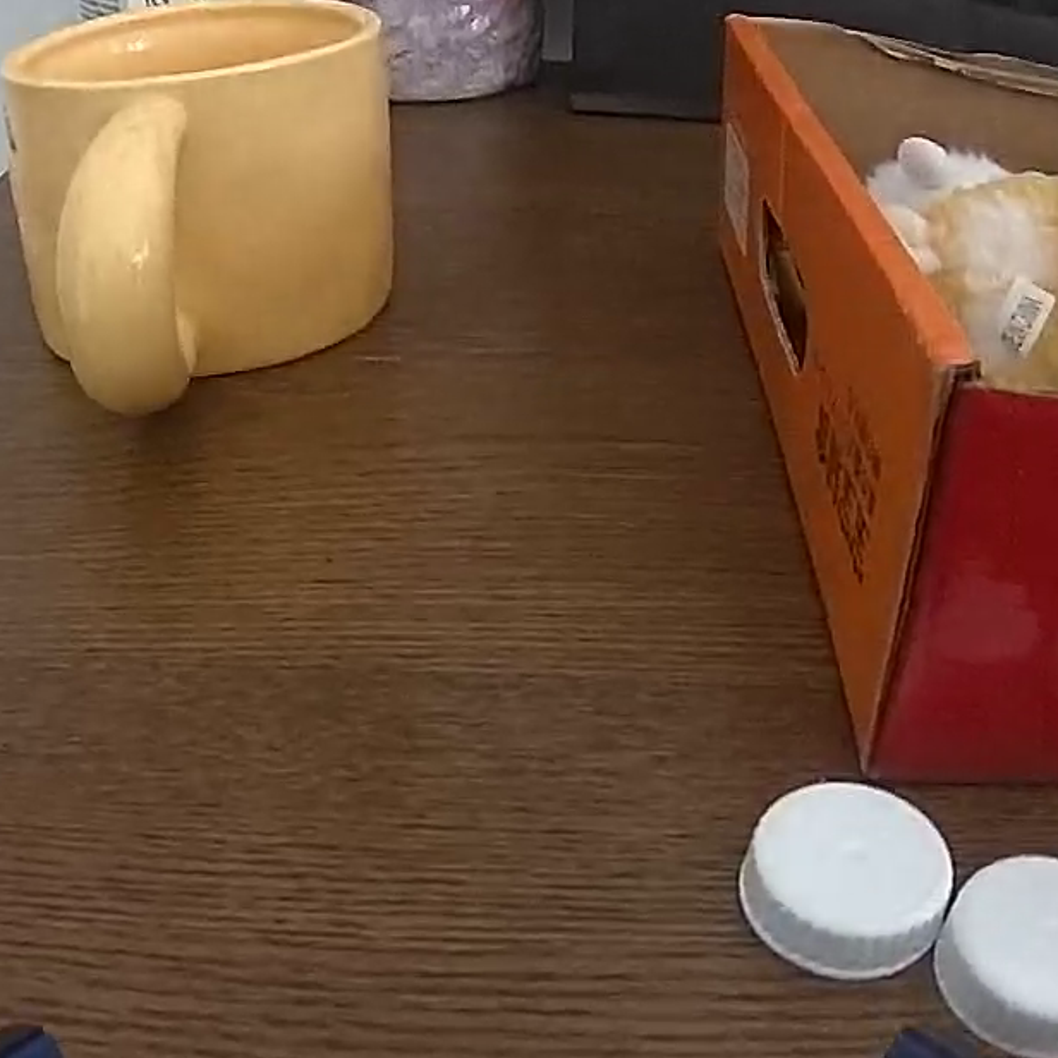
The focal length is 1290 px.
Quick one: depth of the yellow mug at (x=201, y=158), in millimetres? Estimated at 254 millimetres.
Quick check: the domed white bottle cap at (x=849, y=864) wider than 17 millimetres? Yes.
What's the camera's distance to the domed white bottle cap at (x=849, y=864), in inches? 6.7 inches from the camera.
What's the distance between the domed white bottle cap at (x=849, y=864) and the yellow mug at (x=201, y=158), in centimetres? About 19.7 centimetres apart.
